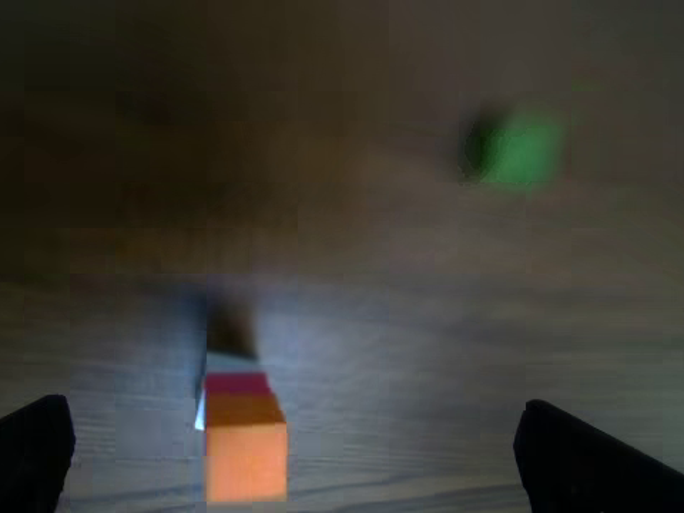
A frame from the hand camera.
In the eye-in-hand camera, how far vertically is the green cube seen at (517, 150) from the gripper's approach line? Reply in plain English.
=> 2.6 centimeters up in the wrist view.
Relative to the claw's center line in the wrist camera, how far up or down is the orange cube seen at (245, 445)? Reply in plain English.
=> Around 3.8 centimeters down, I think.
I want to know how far the red cube seen at (238, 384) is from the camera. Reply in plain English.
=> It's 17.9 centimeters away.
Give me the side offset to the green cube seen at (517, 150), measured from the fingertips. Reply in plain English.
=> Roughly 9.4 centimeters to the right.
How big is the sideways gap from the hand to the red cube seen at (238, 384), and which way? Reply in plain English.
=> Probably 2.4 centimeters to the left.
